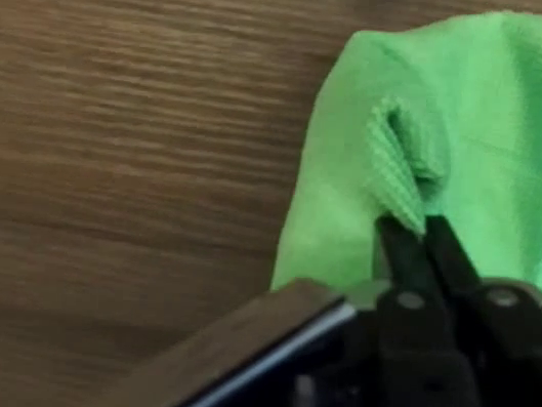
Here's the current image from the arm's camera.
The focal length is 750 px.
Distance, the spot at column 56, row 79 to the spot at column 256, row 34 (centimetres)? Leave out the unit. 7.0
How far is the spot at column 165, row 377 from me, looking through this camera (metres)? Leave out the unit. 0.103
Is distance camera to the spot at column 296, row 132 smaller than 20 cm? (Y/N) N.
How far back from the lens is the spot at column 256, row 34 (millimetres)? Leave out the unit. 248
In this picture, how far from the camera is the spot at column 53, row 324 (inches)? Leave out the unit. 11.0
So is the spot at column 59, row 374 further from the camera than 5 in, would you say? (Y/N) Y.
